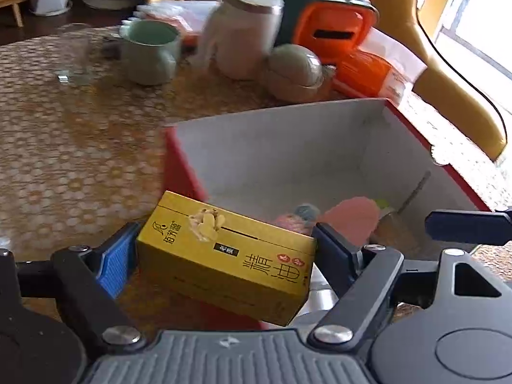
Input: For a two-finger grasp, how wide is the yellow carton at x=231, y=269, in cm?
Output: ~3.8 cm.
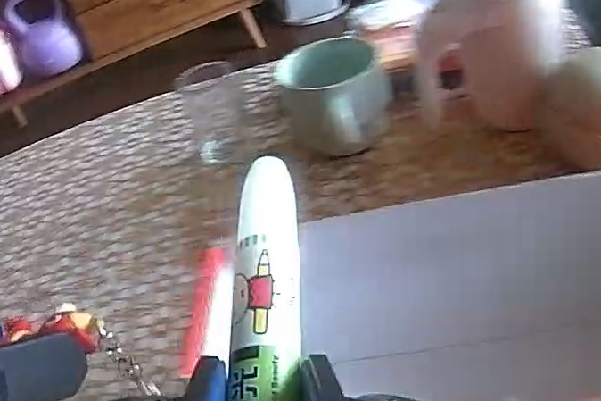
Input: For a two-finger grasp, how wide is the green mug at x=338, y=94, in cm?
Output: ~8.9 cm.
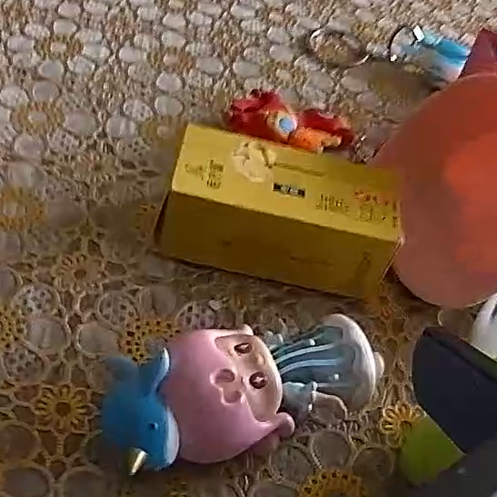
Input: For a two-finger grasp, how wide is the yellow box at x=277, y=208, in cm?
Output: ~4.0 cm.
